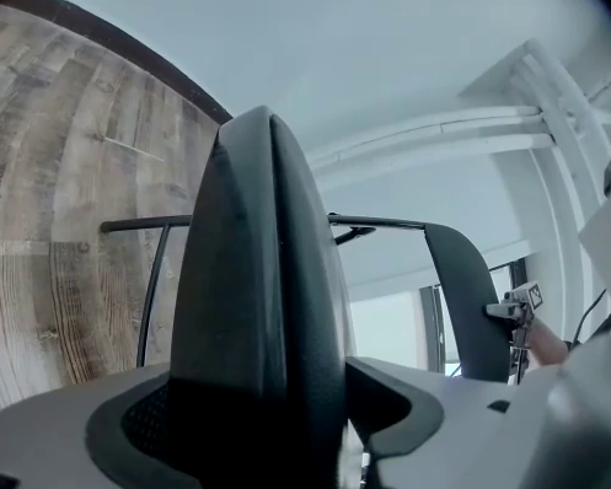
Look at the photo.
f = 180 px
### Find the real distance, not the image one, between pixel (375, 240) and pixel (160, 307).
A: 1125 mm
B: 6141 mm
C: 1981 mm
D: 3488 mm
A

### Where along the depth axis is pixel (352, 109), counting from the camera?
A: 4355 mm
B: 1116 mm
C: 2205 mm
B

### Which of these is closer to the viewer: pixel (360, 109) or pixel (150, 352)?
A: pixel (150, 352)
B: pixel (360, 109)
A

### Find the distance between pixel (354, 251) and the camera.
A: 1167 mm
B: 601 mm
A

### dist pixel (360, 109) to pixel (354, 251)?
A: 1594 mm
B: 922 mm
C: 4763 mm
D: 2755 mm
B

